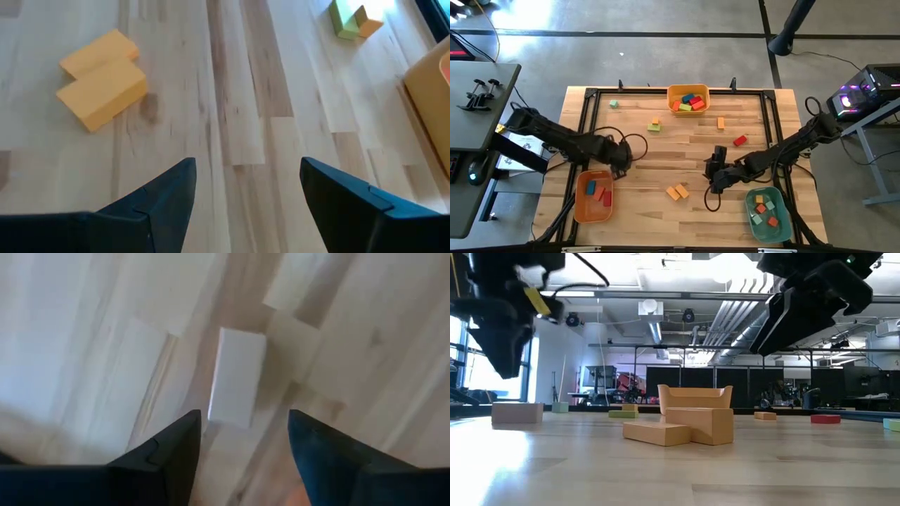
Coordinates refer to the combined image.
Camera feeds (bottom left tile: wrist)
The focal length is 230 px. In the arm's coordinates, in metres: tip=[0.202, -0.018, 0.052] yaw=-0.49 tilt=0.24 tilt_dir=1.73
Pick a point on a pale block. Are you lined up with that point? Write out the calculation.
Pale block: pixel (237, 386)
Where the gripper would land: (251, 400)
Offset right in the picture: about -0.009 m
Offset up in the picture: about 0.009 m
Picture right, in the arm's axes = (cos(yaw), sin(yaw)) = (cos(-0.49), sin(-0.49)) = (0.882, -0.471)
Picture up, in the arm's axes = (-sin(yaw), cos(yaw)) = (0.471, 0.882)
Move = offset right * picture right + offset up * picture up = -0.009 * (0.882, -0.471) + 0.009 * (0.471, 0.882) = (-0.004, 0.012) m
Target = tip + move = (0.202, -0.018) + (-0.004, 0.012) = (0.198, -0.006) m
Distance to move = sqrt((-0.004)^2 + 0.012^2) = 0.013 m
Lined up (within 0.02 m)? 0.013 < 0.02, so yes
